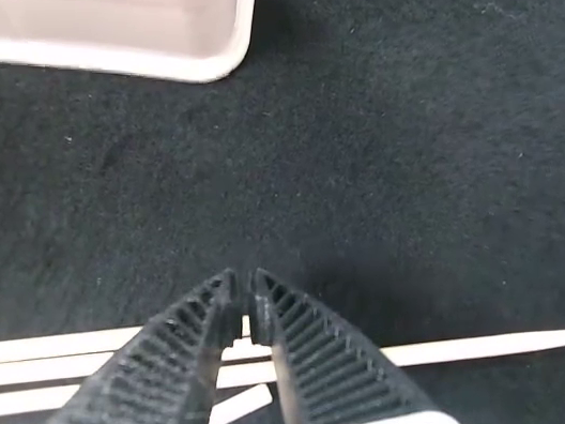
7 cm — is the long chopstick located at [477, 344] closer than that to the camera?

No.

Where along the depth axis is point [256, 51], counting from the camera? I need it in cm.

Around 17.6 cm.

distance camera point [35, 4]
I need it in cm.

Around 14.0 cm.

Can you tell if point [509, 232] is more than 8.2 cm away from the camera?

Yes.

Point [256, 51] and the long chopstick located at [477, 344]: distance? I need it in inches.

Around 4.9 in.

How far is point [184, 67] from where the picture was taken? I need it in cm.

Around 16.8 cm.

